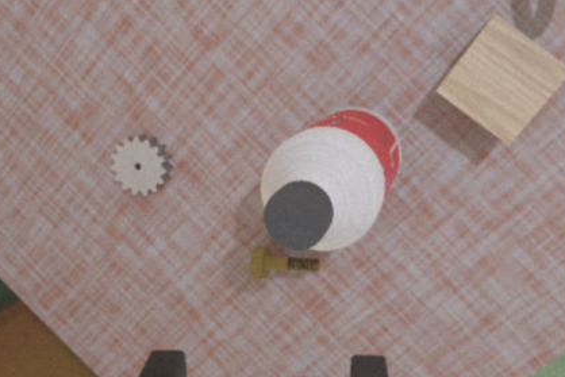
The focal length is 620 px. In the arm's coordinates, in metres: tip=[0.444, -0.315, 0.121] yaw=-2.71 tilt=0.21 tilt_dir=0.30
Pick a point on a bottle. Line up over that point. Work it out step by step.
Bottle: pixel (330, 180)
Where the gripper would land: (349, 232)
Gap right in the image ≈ -0.007 m
Gap up in the image ≈ 0.030 m
Image right, in the arm's axes = (cos(yaw), sin(yaw)) = (cos(-2.71), sin(-2.71)) = (-0.908, -0.418)
Image up, in the arm's axes = (-sin(yaw), cos(yaw)) = (0.418, -0.908)
Move = gap right × image right + gap up × image up = -0.007 × (-0.908, -0.418) + 0.030 × (0.418, -0.908) = (0.019, -0.024) m
Target = tip + move = (0.444, -0.315) + (0.019, -0.024) = (0.463, -0.339) m
Length of the move = √(0.019² + (-0.024)²) = 0.031 m
Lined up before moving (within 0.02 m)? 0.031 ≥ 0.02, so no
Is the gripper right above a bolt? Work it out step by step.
Bolt: pixel (269, 262)
Where the gripper would land: (349, 232)
Gap right in the image ≈ -0.076 m
Gap up in the image ≈ -0.064 m
Image right, in the arm's axes = (cos(yaw), sin(yaw)) = (cos(-2.71), sin(-2.71)) = (-0.908, -0.418)
Image up, in the arm's axes = (-sin(yaw), cos(yaw)) = (0.418, -0.908)
Move = gap right × image right + gap up × image up = -0.076 × (-0.908, -0.418) + (-0.064) × (0.418, -0.908) = (0.042, 0.090) m
Target = tip + move = (0.444, -0.315) + (0.042, 0.090) = (0.486, -0.225) m
Length of the move = √(0.042² + 0.090²) = 0.099 m
Lined up (within 0.02 m)? 0.099 ≥ 0.02, so no
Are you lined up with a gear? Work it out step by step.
Gear: pixel (142, 164)
Where the gripper would land: (349, 232)
Gap right in the image ≈ -0.174 m
Gap up in the image ≈ 0.002 m
Image right, in the arm's axes = (cos(yaw), sin(yaw)) = (cos(-2.71), sin(-2.71)) = (-0.908, -0.418)
Image up, in the arm's axes = (-sin(yaw), cos(yaw)) = (0.418, -0.908)
Move = gap right × image right + gap up × image up = -0.174 × (-0.908, -0.418) + 0.002 × (0.418, -0.908) = (0.159, 0.071) m
Target = tip + move = (0.444, -0.315) + (0.159, 0.071) = (0.603, -0.244) m
Length of the move = √(0.159² + 0.071²) = 0.174 m
Lined up (within 0.02 m)? 0.174 ≥ 0.02, so no
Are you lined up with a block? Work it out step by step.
Block: pixel (503, 79)
Where the gripper would land: (349, 232)
Gap right in the image ≈ 0.073 m
Gap up in the image ≈ 0.074 m
Image right, in the arm's axes = (cos(yaw), sin(yaw)) = (cos(-2.71), sin(-2.71)) = (-0.908, -0.418)
Image up, in the arm's axes = (-sin(yaw), cos(yaw)) = (0.418, -0.908)
Move = gap right × image right + gap up × image up = 0.073 × (-0.908, -0.418) + 0.074 × (0.418, -0.908) = (-0.035, -0.098) m
Target = tip + move = (0.444, -0.315) + (-0.035, -0.098) = (0.409, -0.413) m
Length of the move = √((-0.035)² + (-0.098)²) = 0.104 m
Lined up (within 0.02 m)? 0.104 ≥ 0.02, so no
